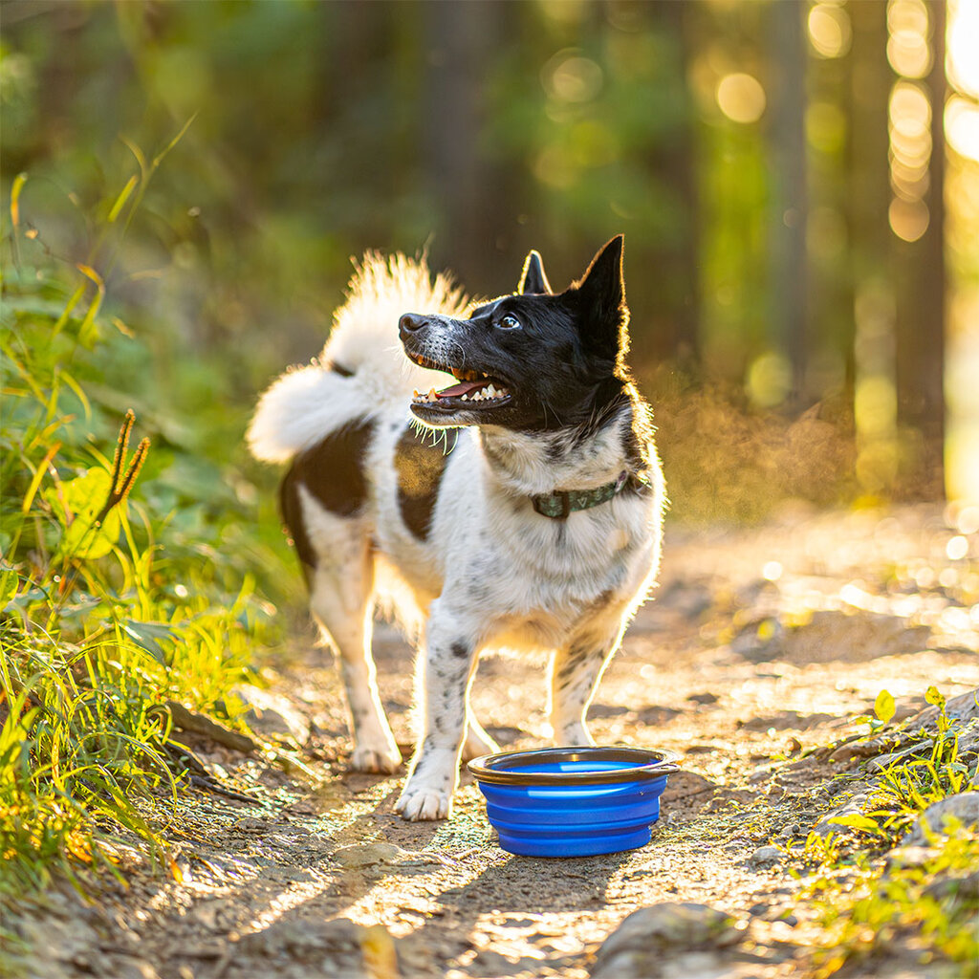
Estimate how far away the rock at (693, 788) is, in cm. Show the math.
Endpoints: (663, 792), (718, 786)
True size: about 18.4 cm
Size in pixels = sqrt((718 - 663)^2 + (792 - 786)^2) = 55 px
Focal length: about 1160 px
Distance from the camera = focal length * true size / size in pixels = 1160 * 18.4 / 55 = 388.1 cm
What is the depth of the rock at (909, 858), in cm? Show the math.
Endpoints: (887, 854), (937, 854)
True size: about 10.1 cm
Size in pixels = 937 - 887 = 50 px
Distance from the camera = focal length * true size / size in pixels = 1160 * 10.1 / 50 = 234.3 cm
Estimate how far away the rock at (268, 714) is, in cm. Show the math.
Endpoints: (239, 697), (308, 723)
True size: about 28.3 cm
Size in pixels = sqrt((308 - 239)^2 + (723 - 697)^2) = 74 px
Distance from the camera = focal length * true size / size in pixels = 1160 * 28.3 / 74 = 443.6 cm
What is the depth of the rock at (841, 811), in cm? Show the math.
Endpoints: (863, 793), (823, 836)
True size: about 15.0 cm
Size in pixels = sqrt((863 - 823)^2 + (836 - 793)^2) = 59 px
Distance from the camera = focal length * true size / size in pixels = 1160 * 15.0 / 59 = 294.9 cm
